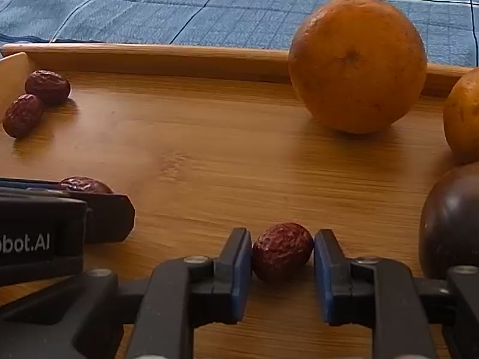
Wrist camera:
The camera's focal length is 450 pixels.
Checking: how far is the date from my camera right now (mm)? 145
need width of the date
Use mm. 24
